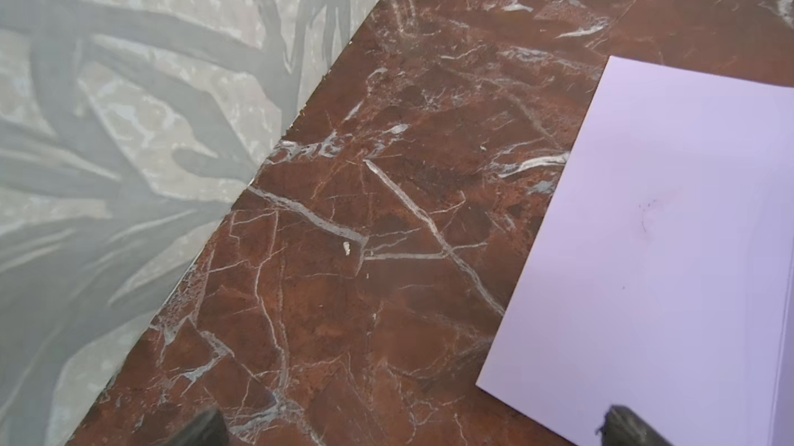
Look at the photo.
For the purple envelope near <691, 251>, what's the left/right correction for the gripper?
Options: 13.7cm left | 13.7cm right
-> 13.7cm right
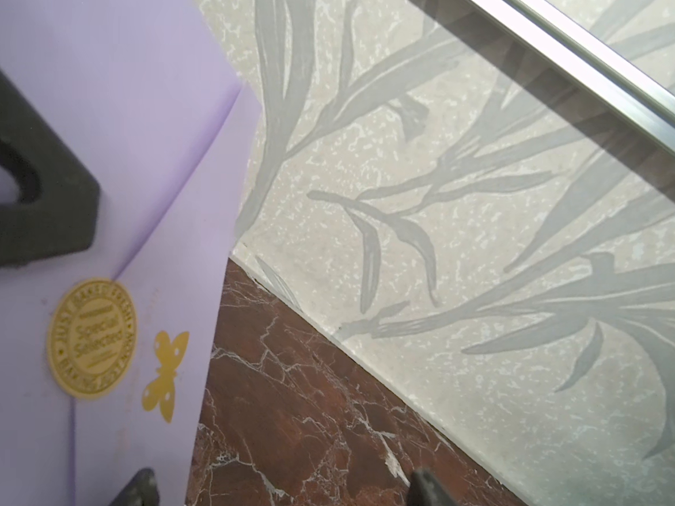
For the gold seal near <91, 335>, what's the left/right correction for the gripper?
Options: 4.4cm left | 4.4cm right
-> 4.4cm left
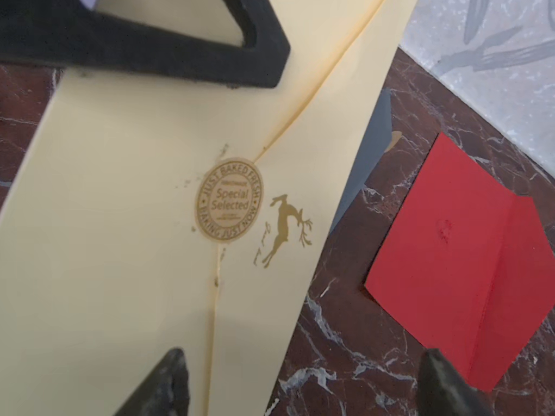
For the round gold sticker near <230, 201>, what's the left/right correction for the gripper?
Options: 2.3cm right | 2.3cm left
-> 2.3cm left
